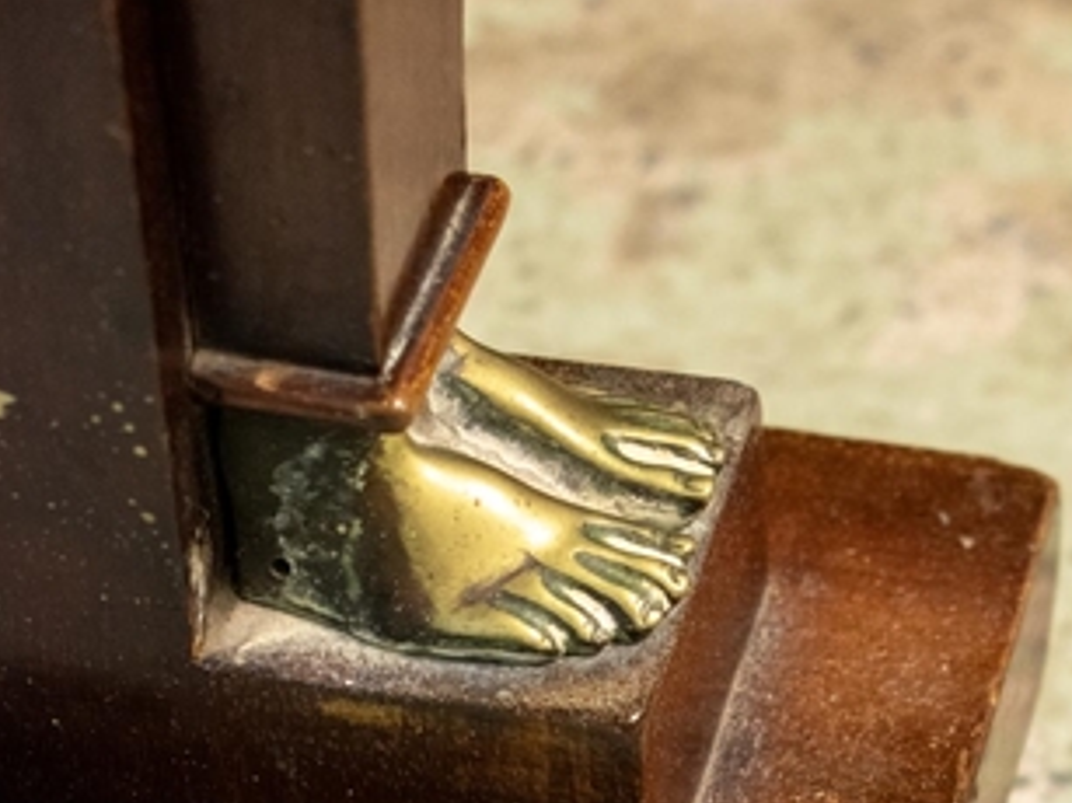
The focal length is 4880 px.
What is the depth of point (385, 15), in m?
0.65
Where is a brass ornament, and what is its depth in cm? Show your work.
Position in the image: (473, 514)
Edge pixels: (232, 518), (703, 507)
Span in the image = √((703 - 232)² + (518 - 507)²) = 471 px
True span ≈ 6.7 cm
Distance = focal length · true span / span in the image = 4880 · 6.7 / 471 = 69.4 cm
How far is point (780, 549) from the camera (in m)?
0.77
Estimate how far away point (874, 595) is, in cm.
75.6
